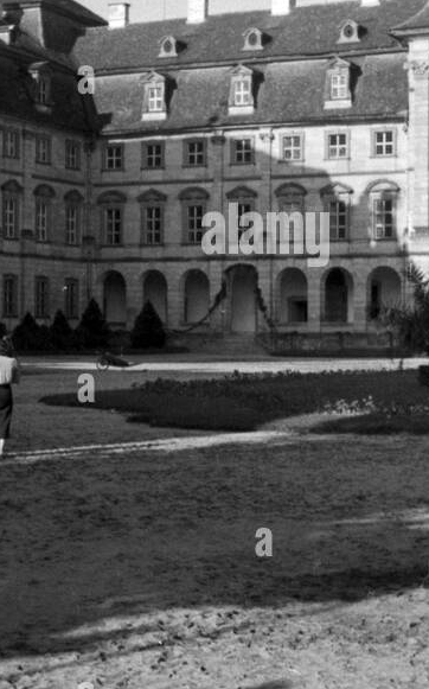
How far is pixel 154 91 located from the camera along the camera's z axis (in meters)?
77.1

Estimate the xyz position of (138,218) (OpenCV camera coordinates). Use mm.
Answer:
(-3869, -6371, 78055)

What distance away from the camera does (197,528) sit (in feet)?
43.4

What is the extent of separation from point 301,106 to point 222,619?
64869 mm

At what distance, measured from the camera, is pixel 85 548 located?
12.1m

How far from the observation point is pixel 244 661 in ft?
28.2

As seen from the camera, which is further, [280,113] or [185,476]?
[280,113]

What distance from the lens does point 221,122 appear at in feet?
245

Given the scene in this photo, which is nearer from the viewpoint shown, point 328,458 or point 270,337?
point 328,458

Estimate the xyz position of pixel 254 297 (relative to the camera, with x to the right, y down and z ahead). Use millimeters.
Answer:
(1962, -2346, 76003)

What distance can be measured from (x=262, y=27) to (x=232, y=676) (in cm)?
7127

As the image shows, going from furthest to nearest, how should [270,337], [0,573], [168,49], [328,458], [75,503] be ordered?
1. [168,49]
2. [270,337]
3. [328,458]
4. [75,503]
5. [0,573]

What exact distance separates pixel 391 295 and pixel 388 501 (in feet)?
186

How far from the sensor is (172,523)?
1348 centimetres

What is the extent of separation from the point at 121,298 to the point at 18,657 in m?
70.5

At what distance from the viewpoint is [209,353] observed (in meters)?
63.0

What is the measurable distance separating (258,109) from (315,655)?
219 ft

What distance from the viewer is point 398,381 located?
34402mm

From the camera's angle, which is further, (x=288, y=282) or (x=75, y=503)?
(x=288, y=282)

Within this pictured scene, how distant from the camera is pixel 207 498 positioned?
15.1 metres

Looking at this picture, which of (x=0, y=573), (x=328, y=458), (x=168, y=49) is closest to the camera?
(x=0, y=573)

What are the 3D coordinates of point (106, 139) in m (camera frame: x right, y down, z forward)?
(-5.52, -10.44, 78.34)

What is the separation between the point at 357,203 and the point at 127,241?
12.8m
